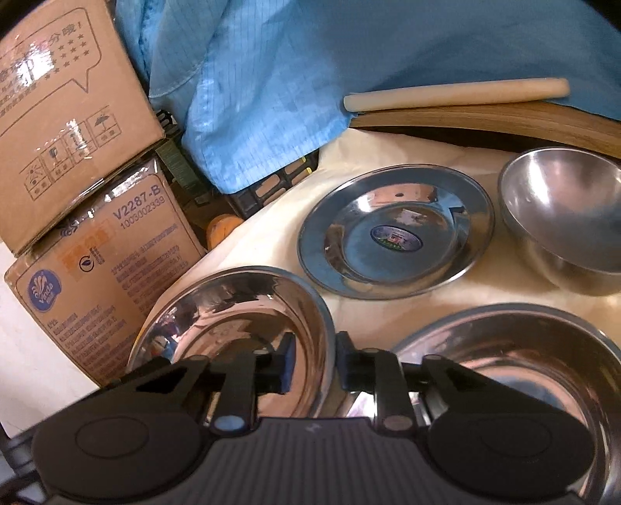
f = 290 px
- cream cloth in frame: True
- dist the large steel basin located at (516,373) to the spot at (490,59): 0.278 metres
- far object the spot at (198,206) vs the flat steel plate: The spot at (198,206)
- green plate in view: False
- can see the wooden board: True
